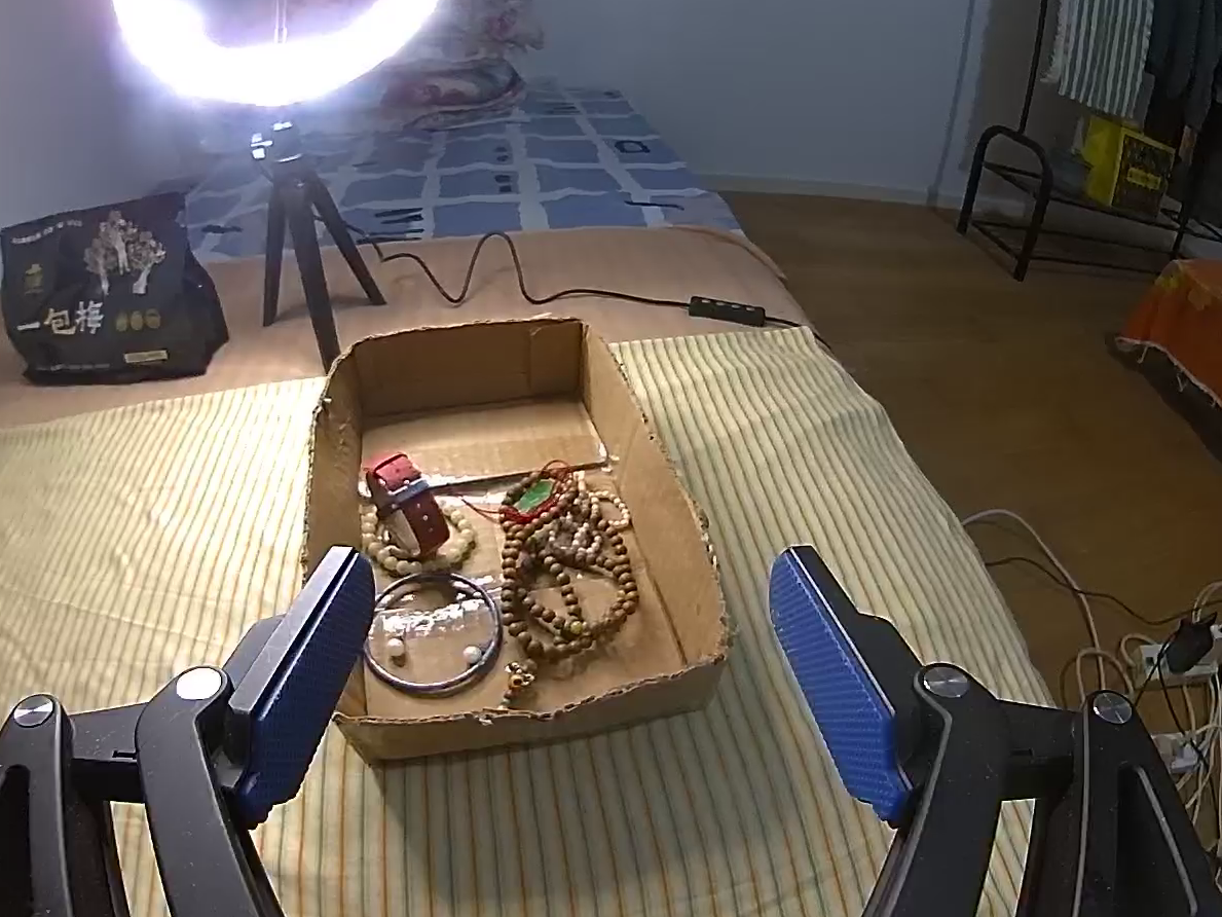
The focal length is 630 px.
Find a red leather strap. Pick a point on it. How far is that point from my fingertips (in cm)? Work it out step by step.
Where the fingertips would meet: at (577, 560), depth ≈ 12.9 cm
Red leather strap: at (399, 489), depth ≈ 29.9 cm
Ahead = object depth - fingertip depth = 29.9 - 12.9 = 17.0 cm
Right of the fingertips ≈ -8.5 cm
Down from the fingertips ≈ 1.4 cm
Straight-line distance = √(ahead² + right² + down²) = √(17.0² + (-8.5)² + 1.4²) = 19.1 cm
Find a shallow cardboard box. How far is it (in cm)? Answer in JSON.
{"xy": [479, 405], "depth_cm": 43.4}
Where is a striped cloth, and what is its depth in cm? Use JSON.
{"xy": [673, 879], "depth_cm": 19.7}
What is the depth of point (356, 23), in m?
0.381
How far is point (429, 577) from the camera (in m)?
0.316
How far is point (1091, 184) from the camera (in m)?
1.381
